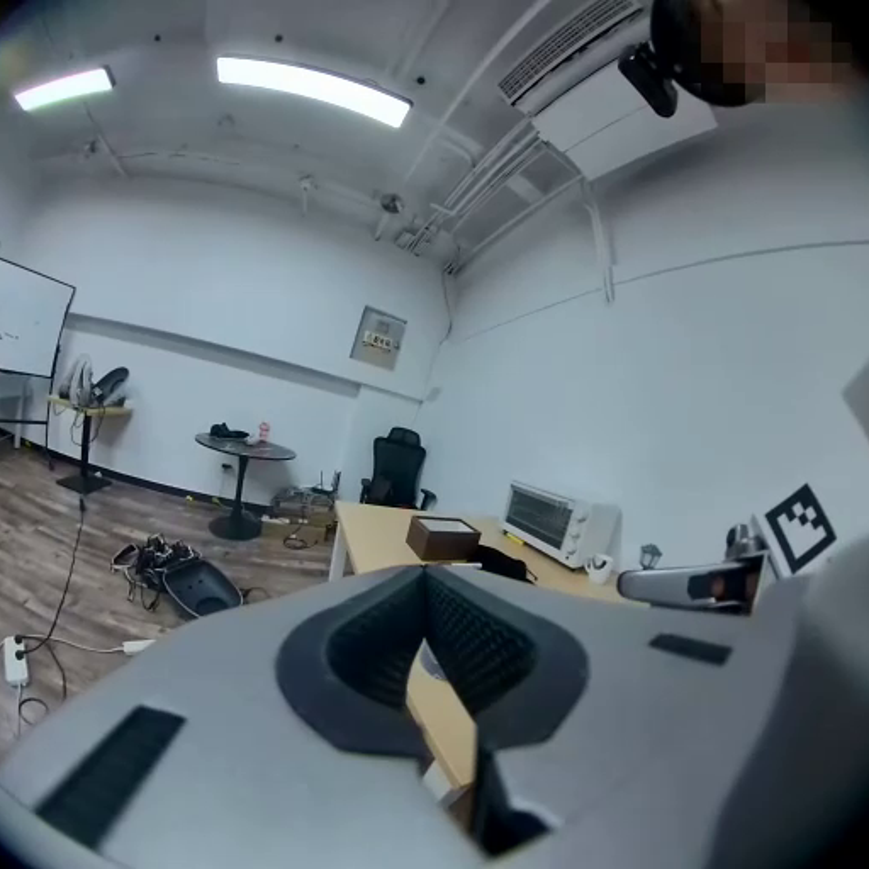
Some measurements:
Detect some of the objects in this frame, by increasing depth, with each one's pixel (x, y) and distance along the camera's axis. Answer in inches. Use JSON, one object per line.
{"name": "white cup", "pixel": [598, 569], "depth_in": 27.7}
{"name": "brown box", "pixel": [435, 538], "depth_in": 28.0}
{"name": "black cloth", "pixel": [494, 560], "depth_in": 29.6}
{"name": "white toaster oven", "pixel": [564, 527], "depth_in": 33.4}
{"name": "round black table", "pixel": [240, 523], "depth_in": 70.4}
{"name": "cardboard box", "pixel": [309, 533], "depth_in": 79.8}
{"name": "black office chair", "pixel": [399, 457], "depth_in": 94.7}

